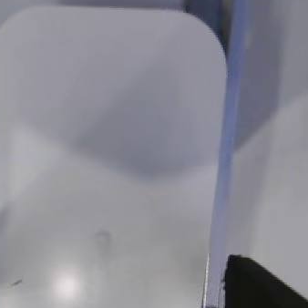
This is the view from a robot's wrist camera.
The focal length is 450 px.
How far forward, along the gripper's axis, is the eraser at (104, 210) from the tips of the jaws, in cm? 0.7 centimeters
